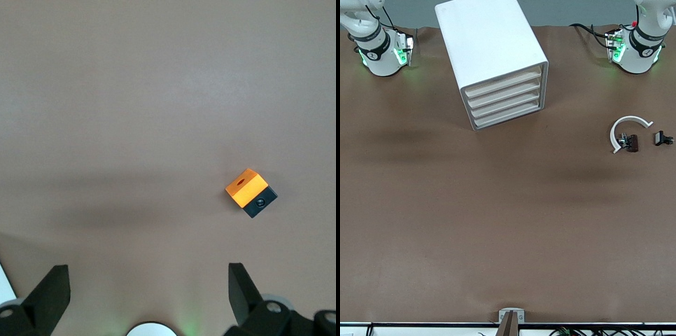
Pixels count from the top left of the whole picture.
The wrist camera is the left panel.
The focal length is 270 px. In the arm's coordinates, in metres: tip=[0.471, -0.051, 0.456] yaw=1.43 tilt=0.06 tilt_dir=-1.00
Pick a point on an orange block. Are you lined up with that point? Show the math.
Orange block: pixel (249, 192)
Going straight down, the gripper lands at: (169, 164)
Gap right in the image ≈ 0.165 m
Gap up in the image ≈ -0.050 m
Image right, in the arm's axes = (cos(yaw), sin(yaw)) = (cos(1.43), sin(1.43)) = (0.140, 0.990)
Image up, in the arm's axes = (-sin(yaw), cos(yaw)) = (-0.990, 0.140)
Move = gap right × image right + gap up × image up = 0.165 × (0.140, 0.990) + (-0.050) × (-0.990, 0.140) = (0.073, 0.156) m
Target = tip + move = (0.471, -0.051) + (0.073, 0.156) = (0.544, 0.105) m
Distance to move = √(0.073² + 0.156²) = 0.172 m
Lined up (within 0.02 m)? 0.172 ≥ 0.02, so no
